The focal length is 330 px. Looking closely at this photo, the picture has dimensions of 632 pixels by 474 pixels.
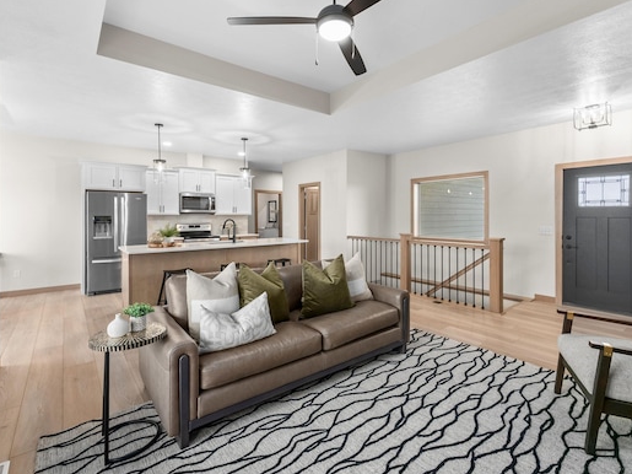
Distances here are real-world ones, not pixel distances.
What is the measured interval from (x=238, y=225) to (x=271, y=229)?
5.49 feet

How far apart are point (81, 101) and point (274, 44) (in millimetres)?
2481

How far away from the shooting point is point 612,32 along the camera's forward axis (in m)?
2.35

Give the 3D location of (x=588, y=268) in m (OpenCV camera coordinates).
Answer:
(3.75, 0.43, 4.55)

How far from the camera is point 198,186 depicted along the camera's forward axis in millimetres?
6773

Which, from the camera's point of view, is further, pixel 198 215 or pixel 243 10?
pixel 198 215

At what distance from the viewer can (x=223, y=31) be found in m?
2.81

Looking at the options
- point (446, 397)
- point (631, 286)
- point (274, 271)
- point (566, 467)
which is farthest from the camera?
point (631, 286)

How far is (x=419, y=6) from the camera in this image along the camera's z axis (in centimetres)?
245

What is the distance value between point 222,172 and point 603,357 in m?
6.94

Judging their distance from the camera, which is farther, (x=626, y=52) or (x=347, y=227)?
(x=347, y=227)

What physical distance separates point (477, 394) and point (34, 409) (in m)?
3.10

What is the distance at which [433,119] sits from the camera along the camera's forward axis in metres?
4.50

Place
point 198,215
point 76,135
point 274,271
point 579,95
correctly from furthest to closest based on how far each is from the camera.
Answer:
point 198,215 > point 76,135 > point 579,95 > point 274,271

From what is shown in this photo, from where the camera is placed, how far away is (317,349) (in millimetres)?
2531

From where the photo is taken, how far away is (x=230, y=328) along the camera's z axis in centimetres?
224

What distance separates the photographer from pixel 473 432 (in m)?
2.04

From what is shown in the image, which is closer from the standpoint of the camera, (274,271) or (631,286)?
(274,271)

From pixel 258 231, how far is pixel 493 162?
5.92m

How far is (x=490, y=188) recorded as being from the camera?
5.46 meters

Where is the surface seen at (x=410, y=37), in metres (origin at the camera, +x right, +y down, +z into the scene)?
(0.83, -1.76, 2.88)

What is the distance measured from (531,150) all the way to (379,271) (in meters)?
3.40

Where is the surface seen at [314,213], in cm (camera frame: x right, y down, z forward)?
(-2, -59, 803)
